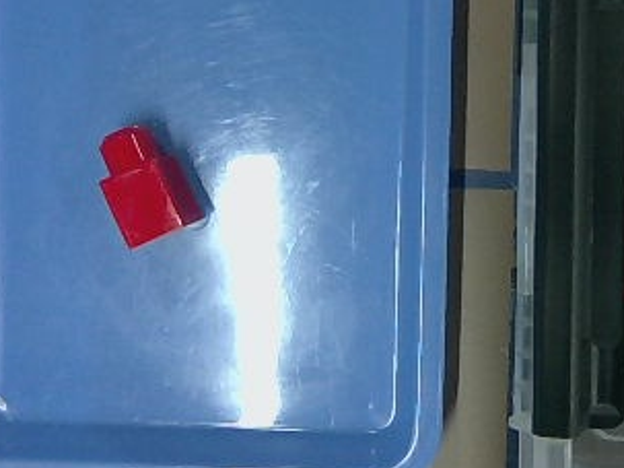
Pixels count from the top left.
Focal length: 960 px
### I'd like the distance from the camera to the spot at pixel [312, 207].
51.4 centimetres, roughly.

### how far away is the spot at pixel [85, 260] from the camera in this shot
Approximately 53.9 centimetres.

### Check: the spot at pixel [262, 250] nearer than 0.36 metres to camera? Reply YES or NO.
NO

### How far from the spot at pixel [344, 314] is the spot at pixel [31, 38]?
Approximately 21.8 centimetres.

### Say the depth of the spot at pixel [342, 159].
The depth is 50.7 centimetres.

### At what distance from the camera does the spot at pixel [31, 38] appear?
Close to 52.1 centimetres.

